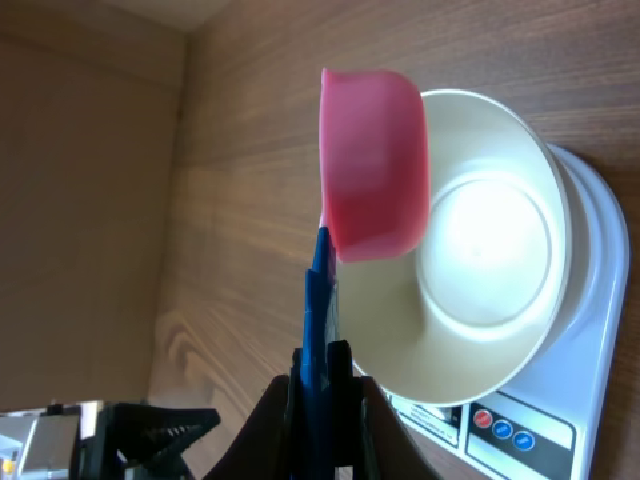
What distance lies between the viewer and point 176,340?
825 mm

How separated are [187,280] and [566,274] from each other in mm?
720

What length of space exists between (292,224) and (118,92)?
1.794ft

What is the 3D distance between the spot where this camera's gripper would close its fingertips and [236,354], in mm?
552

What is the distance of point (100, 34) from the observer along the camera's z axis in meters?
0.804

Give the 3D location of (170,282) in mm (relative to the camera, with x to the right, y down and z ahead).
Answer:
(-302, 85, 876)

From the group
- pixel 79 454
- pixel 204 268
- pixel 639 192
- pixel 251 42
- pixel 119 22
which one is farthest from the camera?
pixel 119 22

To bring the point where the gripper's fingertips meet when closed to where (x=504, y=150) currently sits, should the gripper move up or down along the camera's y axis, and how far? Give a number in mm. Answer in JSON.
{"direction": "up", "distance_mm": 84}

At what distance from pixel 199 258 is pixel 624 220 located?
0.645m

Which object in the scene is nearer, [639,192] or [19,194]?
[639,192]

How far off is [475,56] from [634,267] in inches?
7.43

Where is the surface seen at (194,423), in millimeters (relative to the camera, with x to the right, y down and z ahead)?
(-98, 142, 336)

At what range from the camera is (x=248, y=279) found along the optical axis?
1.976ft

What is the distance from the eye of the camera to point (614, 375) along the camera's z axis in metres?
0.239

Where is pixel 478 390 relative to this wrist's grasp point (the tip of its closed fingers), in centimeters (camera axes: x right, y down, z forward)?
(7.4, 3.7, 10.8)

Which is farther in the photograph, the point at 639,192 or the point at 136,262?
the point at 136,262

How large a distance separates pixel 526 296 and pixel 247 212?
0.441 metres

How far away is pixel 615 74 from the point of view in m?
0.248

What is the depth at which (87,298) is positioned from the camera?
86.9cm

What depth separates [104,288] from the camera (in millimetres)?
885

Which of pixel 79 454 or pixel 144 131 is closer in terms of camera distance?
pixel 79 454

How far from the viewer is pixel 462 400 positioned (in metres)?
0.200

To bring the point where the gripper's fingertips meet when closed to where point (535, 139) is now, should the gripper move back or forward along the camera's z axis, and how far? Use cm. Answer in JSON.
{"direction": "forward", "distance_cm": 8.3}

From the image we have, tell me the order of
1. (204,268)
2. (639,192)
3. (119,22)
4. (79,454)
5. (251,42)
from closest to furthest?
(639,192) < (79,454) < (251,42) < (204,268) < (119,22)

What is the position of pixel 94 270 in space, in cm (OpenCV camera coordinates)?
(-45.1, 6.0, 86.7)

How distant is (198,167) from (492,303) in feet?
2.108

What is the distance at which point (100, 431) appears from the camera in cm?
31.2
